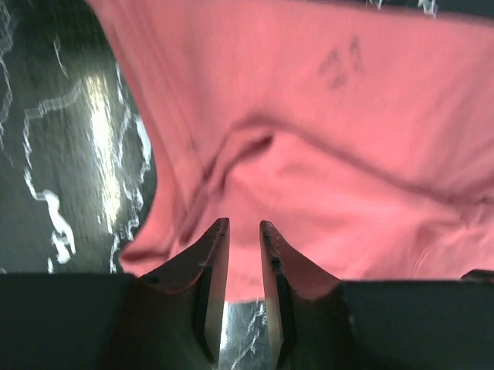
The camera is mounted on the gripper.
How far past the fingertips, in the pointing direction, is the pink cloth seen at (335,122)?
7.1 cm from the fingertips.
can u tell if the pink cloth seen at (335,122) is left or right of gripper
For the pink cloth seen at (335,122), it's right.
